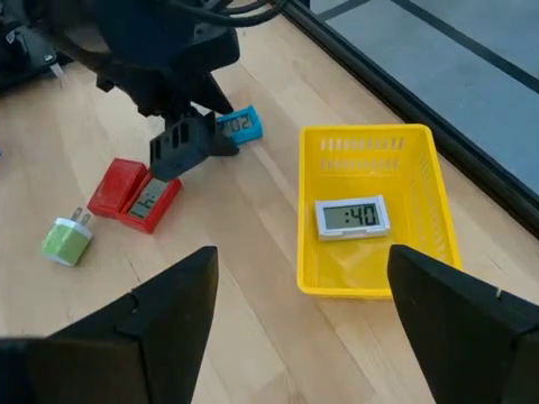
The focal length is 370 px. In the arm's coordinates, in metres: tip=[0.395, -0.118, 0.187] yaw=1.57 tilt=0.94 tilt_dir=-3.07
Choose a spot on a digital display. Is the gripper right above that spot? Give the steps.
Digital display: at (358, 214)
Going straight down, the gripper lands at: (314, 368)
Gap right in the picture ≈ 0.046 m
Gap up in the picture ≈ 0.119 m
Picture right, in the arm's axes = (cos(yaw), sin(yaw)) = (cos(1.57), sin(1.57)) = (0.001, 1.000)
Picture up, in the arm's axes = (-sin(yaw), cos(yaw)) = (-1.000, 0.001)
Move = gap right * picture right + gap up * picture up = 0.046 * (0.001, 1.000) + 0.119 * (-1.000, 0.001) = (-0.119, 0.046) m
Target = tip + move = (0.395, -0.118) + (-0.119, 0.046) = (0.276, -0.072) m
Distance to move = sqrt((-0.119)^2 + 0.046^2) = 0.128 m
Lined up (within 0.02 m)? 0.128 >= 0.02, so no
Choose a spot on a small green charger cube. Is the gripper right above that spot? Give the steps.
Small green charger cube: at (66, 241)
Going straight down, the gripper lands at: (314, 368)
Gap right in the picture ≈ -0.212 m
Gap up in the picture ≈ 0.100 m
Picture right, in the arm's axes = (cos(yaw), sin(yaw)) = (cos(1.57), sin(1.57)) = (0.001, 1.000)
Picture up, in the arm's axes = (-sin(yaw), cos(yaw)) = (-1.000, 0.001)
Move = gap right * picture right + gap up * picture up = -0.212 * (0.001, 1.000) + 0.100 * (-1.000, 0.001) = (-0.100, -0.212) m
Target = tip + move = (0.395, -0.118) + (-0.100, -0.212) = (0.295, -0.330) m
Distance to move = sqrt((-0.100)^2 + (-0.212)^2) = 0.234 m
Lined up (within 0.02 m)? 0.234 >= 0.02, so no
